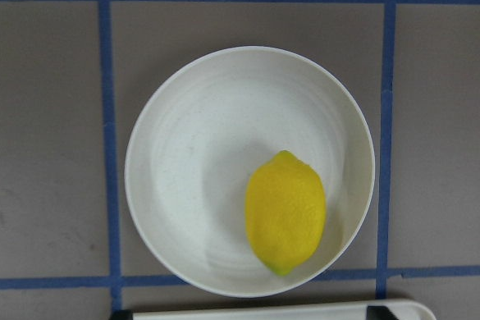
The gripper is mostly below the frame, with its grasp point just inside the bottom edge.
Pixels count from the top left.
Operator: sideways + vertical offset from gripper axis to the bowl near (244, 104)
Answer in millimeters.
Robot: Shift 8 millimeters to the right and 101 millimeters up.
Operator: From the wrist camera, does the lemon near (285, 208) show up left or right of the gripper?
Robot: Right for the lemon near (285, 208).
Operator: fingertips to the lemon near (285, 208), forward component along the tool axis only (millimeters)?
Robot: Roughly 114 millimeters ahead of the tips.
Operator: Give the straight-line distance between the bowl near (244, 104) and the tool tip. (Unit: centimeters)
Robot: Approximately 19.5 centimeters.
